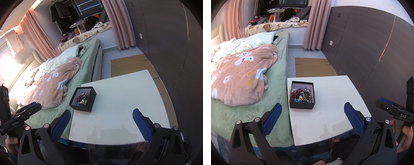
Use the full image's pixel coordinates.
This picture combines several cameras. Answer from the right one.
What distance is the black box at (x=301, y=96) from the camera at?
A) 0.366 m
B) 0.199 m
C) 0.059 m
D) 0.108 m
A)
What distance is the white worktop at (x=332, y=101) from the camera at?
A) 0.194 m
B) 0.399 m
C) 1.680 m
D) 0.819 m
B)
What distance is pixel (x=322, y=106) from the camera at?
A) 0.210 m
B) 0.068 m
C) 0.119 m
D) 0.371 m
D)
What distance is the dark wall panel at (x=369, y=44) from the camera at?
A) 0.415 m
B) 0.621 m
B)
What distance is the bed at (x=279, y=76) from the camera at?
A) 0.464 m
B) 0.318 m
A)
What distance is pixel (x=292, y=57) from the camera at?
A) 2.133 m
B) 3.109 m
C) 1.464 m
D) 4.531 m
C)
